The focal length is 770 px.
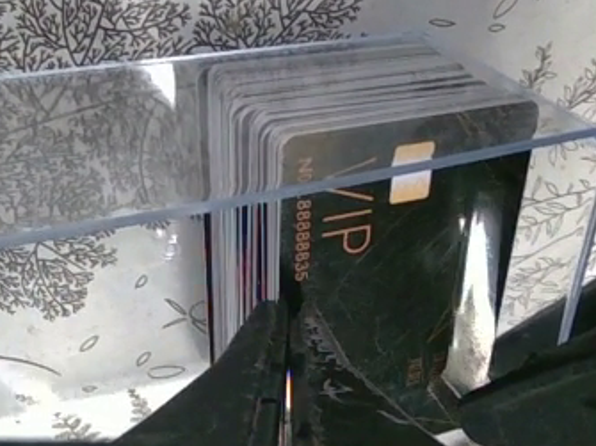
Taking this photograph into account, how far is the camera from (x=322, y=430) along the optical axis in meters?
0.08

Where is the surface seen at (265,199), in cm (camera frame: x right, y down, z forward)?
(-0.6, -0.4, 13.6)

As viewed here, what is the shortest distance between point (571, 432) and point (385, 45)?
91mm

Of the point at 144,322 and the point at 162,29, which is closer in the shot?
the point at 162,29

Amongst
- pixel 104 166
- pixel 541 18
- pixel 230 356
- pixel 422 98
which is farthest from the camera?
pixel 541 18

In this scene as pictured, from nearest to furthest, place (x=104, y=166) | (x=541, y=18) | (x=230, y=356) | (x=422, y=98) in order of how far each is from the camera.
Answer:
(x=230, y=356), (x=422, y=98), (x=104, y=166), (x=541, y=18)

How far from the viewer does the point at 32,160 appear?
0.16 meters

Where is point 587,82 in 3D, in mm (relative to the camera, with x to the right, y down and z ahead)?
(78, -38, 206)

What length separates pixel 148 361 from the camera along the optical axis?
20.2 centimetres

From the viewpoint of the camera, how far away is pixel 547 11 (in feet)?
0.62

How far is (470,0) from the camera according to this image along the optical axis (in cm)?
18.1

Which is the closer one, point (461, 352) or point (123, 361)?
point (461, 352)

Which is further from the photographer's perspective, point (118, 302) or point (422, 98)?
point (118, 302)

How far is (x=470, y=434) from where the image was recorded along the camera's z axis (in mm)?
170

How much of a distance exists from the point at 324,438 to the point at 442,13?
0.416 feet

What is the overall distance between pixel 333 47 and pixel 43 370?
10.7 cm

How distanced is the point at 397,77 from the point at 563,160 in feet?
0.28

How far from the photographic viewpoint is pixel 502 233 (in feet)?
0.52

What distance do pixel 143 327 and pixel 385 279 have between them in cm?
7.2

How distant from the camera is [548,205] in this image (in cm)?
22.6

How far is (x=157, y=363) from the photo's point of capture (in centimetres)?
20.3

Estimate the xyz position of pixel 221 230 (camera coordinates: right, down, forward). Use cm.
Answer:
(-1.7, 0.2, 17.0)

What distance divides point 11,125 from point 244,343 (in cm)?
7.6
